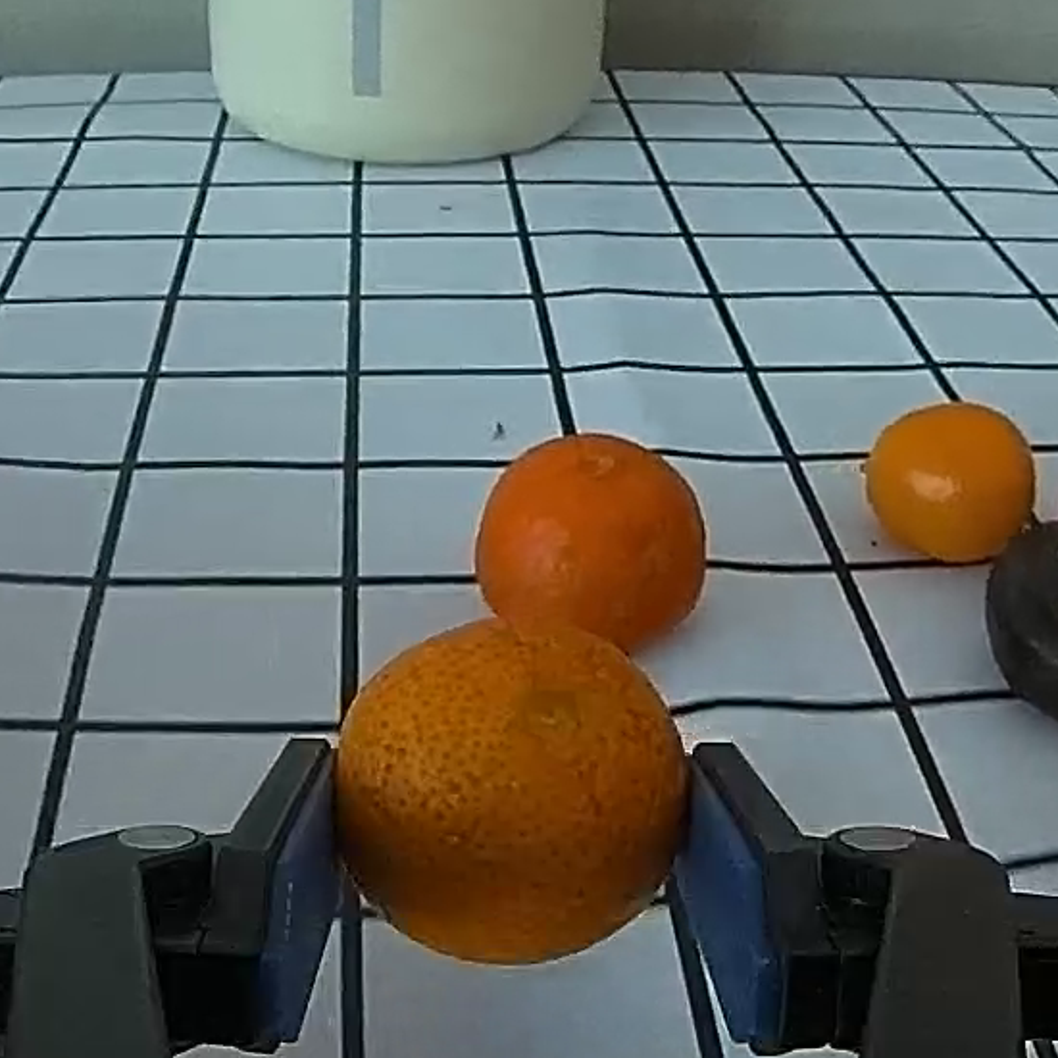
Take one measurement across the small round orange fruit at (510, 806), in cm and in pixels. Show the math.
True size: about 3.4 cm
Edge pixels: (510, 624), (510, 962)
Size in the image = 962 - 624 = 338 px
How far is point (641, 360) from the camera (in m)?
0.342
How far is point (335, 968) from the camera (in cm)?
18.8
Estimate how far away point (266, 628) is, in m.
0.251
